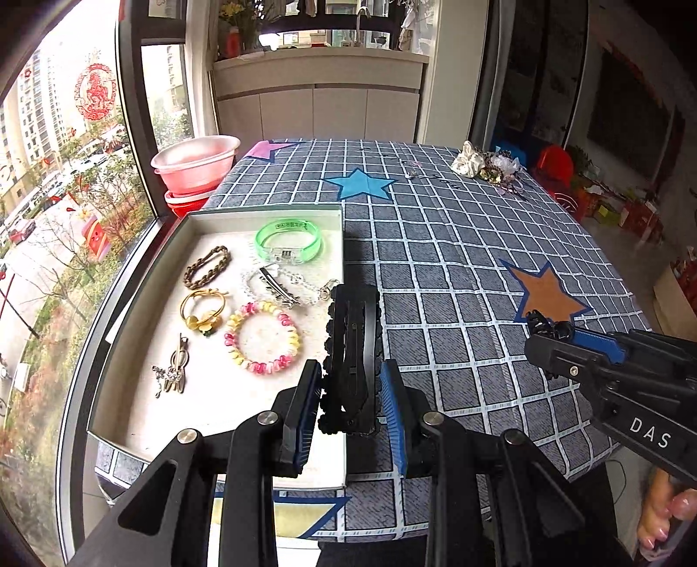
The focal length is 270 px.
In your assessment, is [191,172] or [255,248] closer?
[255,248]

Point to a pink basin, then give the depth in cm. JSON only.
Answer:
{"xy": [196, 164], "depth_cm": 77.5}

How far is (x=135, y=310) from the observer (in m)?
0.201

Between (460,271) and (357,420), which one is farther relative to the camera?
(460,271)

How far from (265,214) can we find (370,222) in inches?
5.40

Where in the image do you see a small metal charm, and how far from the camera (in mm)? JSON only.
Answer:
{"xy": [172, 367], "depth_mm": 193}

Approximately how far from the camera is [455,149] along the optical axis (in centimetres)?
63.8

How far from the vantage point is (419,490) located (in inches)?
5.89

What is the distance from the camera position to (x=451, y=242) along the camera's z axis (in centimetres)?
33.0

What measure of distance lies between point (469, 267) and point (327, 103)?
134.6 centimetres

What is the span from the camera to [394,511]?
138 mm

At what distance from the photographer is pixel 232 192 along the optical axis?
1.324 feet

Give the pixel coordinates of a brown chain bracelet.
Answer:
(207, 267)

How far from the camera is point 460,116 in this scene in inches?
44.09

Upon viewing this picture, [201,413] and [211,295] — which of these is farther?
[211,295]

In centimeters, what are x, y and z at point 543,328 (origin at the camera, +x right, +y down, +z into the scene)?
(11.5, 1.8, 13.1)

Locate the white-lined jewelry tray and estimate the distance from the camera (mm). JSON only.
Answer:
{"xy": [218, 218], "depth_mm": 309}

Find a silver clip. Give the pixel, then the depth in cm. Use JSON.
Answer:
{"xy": [279, 287], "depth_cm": 24.9}

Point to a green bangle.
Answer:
(289, 241)

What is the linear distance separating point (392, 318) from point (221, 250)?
0.213 m

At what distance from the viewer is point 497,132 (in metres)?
1.382

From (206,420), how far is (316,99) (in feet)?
4.921

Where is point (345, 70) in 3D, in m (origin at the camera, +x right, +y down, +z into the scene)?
(-0.034, -1.168, 1.010)
